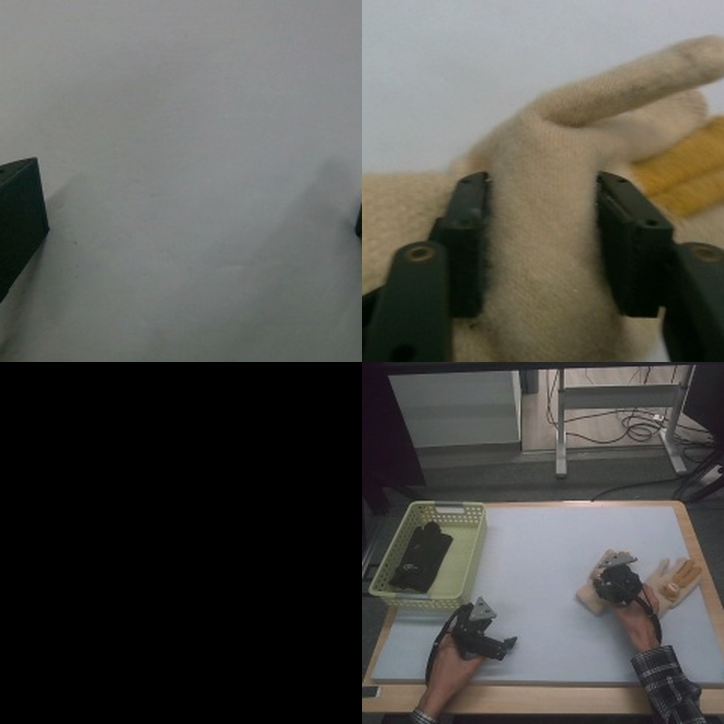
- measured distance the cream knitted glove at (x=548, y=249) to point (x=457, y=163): 1.8 inches
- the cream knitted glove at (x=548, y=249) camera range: 3.5 inches
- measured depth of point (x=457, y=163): 4.4 inches
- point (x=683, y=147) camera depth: 5.6 inches
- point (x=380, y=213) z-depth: 3.6 inches
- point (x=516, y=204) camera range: 3.6 inches
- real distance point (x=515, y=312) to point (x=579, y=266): 0.8 inches
